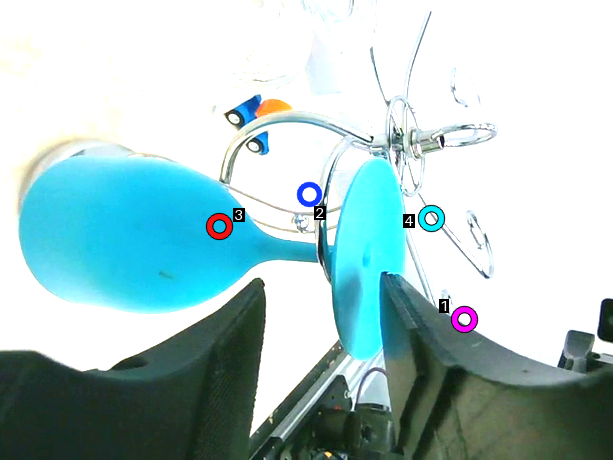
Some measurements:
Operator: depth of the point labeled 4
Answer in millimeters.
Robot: Approx. 776 millimeters
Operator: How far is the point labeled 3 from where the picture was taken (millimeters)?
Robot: Approx. 179 millimeters
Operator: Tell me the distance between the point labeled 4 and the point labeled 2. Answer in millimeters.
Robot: Approx. 240 millimeters
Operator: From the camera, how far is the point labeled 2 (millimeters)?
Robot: Approx. 725 millimeters
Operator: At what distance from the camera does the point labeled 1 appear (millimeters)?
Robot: Approx. 803 millimeters
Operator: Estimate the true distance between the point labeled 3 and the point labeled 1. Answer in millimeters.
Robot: Approx. 737 millimeters
